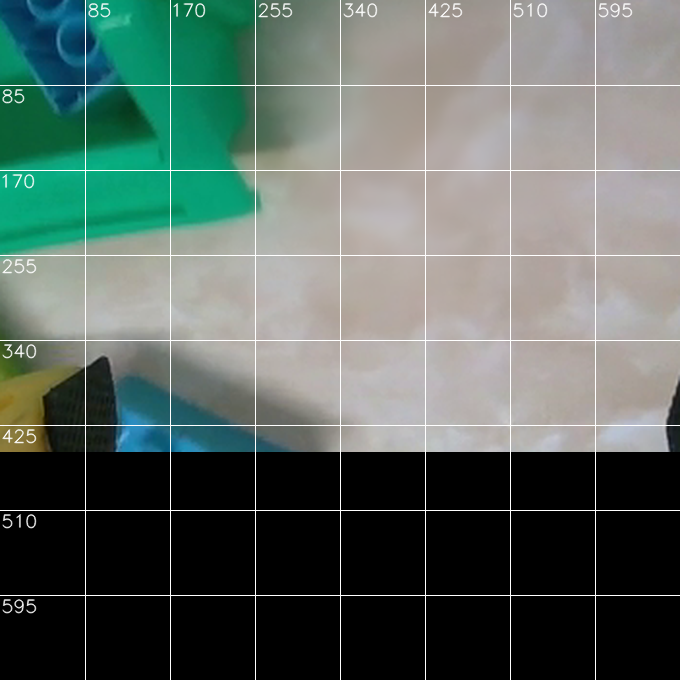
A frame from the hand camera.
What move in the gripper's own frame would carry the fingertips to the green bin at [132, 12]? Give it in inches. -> Go 1.9 inches left, 1.1 inches up and 2.6 inches forward.
